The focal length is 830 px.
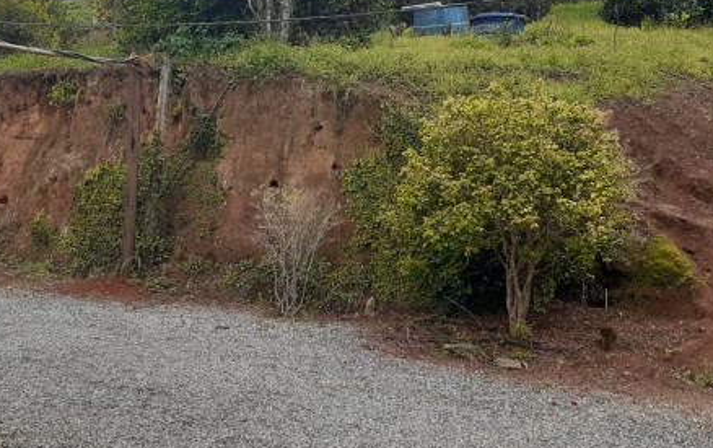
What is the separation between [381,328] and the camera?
1154 cm

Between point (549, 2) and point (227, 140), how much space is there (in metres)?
13.0

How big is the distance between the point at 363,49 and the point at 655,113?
551cm

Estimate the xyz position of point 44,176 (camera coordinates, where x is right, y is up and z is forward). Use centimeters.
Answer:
(-654, 99, 1711)

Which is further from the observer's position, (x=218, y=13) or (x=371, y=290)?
(x=218, y=13)

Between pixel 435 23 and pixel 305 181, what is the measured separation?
793 cm

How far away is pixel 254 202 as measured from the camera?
14.4 m

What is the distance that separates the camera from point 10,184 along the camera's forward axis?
58.5 ft

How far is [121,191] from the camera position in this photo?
1559cm

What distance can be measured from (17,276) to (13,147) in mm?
4156

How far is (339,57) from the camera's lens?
15.3 metres

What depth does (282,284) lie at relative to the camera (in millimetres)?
12923

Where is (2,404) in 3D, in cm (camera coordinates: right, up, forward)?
(-319, -162, 745)

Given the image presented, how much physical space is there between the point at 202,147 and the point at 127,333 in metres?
5.41

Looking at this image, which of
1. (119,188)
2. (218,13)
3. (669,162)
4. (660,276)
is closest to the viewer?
(660,276)

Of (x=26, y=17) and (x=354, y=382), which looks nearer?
(x=354, y=382)

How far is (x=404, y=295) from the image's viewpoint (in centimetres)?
1215

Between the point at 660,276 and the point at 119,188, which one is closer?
the point at 660,276

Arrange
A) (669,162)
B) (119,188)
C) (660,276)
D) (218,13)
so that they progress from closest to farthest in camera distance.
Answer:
(660,276)
(669,162)
(119,188)
(218,13)

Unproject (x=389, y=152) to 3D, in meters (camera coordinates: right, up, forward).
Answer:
(0.52, 1.14, 13.17)

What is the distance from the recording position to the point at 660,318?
10615 millimetres

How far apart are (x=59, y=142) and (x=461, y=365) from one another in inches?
447

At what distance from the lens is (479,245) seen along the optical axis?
33.2ft
